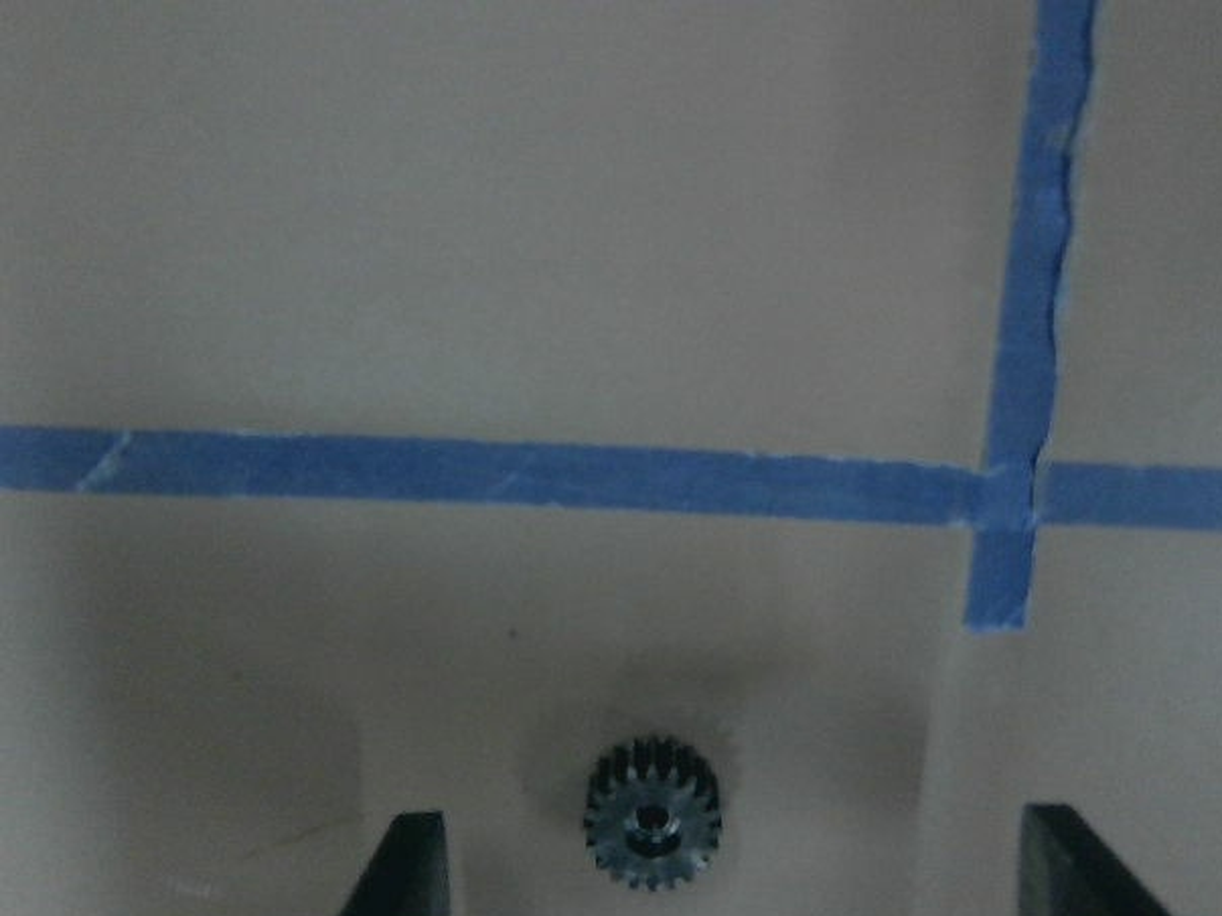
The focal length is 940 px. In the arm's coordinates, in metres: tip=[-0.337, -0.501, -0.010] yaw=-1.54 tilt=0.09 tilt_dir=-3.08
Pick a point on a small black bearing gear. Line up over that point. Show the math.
Small black bearing gear: at (655, 795)
Where the gripper would land: (726, 826)
Error right in the picture ≈ -0.012 m
Error up in the picture ≈ 0.011 m
Picture right, in the arm's axes = (cos(yaw), sin(yaw)) = (cos(-1.54), sin(-1.54)) = (0.031, -1.000)
Picture up, in the arm's axes = (-sin(yaw), cos(yaw)) = (1.000, 0.031)
Move = error right × picture right + error up × picture up = -0.012 × (0.031, -1.000) + 0.011 × (1.000, 0.031) = (0.011, 0.012) m
Target = tip + move = (-0.337, -0.501) + (0.011, 0.012) = (-0.326, -0.489) m
Distance to move = √(0.011² + 0.012²) = 0.016 m
Lined up before moving (within 0.02 m)? 0.016 < 0.02, so yes
